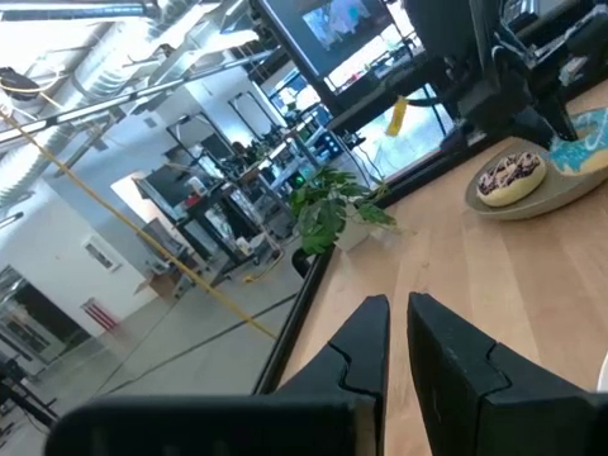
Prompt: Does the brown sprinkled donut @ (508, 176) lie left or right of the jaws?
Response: Right, as far as I can tell.

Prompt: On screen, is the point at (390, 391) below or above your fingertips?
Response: In the frame, the point at (390, 391) is below the fingertips.

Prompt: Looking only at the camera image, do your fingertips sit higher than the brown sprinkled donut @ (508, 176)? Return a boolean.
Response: False.

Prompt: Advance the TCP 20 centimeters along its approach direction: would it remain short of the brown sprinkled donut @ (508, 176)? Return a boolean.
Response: true

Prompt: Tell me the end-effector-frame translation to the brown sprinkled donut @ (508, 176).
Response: Move 16.2 centimeters right, 4.4 centimeters down and 36.0 centimeters forward.

